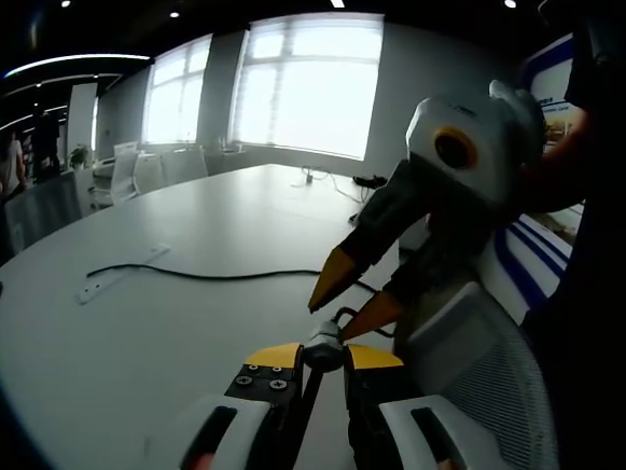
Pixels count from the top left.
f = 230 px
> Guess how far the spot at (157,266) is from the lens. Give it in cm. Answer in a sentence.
The spot at (157,266) sits about 45.3 cm away.
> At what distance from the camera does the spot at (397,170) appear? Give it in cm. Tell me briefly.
16.3 cm from the camera.
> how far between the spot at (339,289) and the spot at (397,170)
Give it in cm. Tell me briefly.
About 9.9 cm, straight-line.
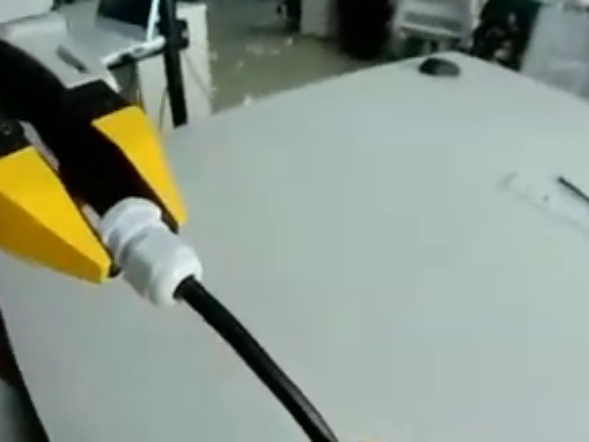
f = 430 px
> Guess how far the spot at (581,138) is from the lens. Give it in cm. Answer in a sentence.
The spot at (581,138) sits about 68.1 cm away.
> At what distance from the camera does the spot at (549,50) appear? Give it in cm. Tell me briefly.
93.0 cm from the camera.
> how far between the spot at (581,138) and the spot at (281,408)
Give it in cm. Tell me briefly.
About 73.6 cm, straight-line.
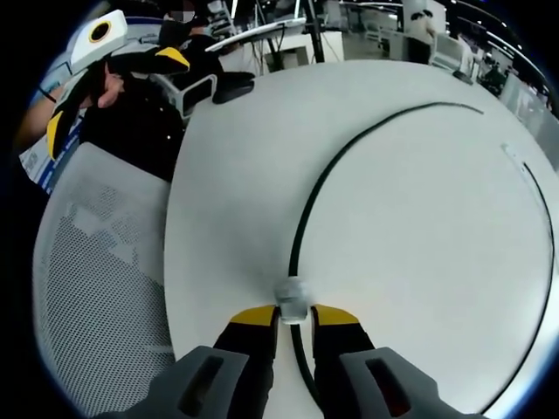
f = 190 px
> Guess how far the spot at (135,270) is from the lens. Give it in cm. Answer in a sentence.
The spot at (135,270) sits about 16.8 cm away.
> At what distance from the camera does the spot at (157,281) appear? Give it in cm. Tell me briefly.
18.1 cm from the camera.
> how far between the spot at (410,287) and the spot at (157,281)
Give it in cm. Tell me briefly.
About 26.8 cm, straight-line.
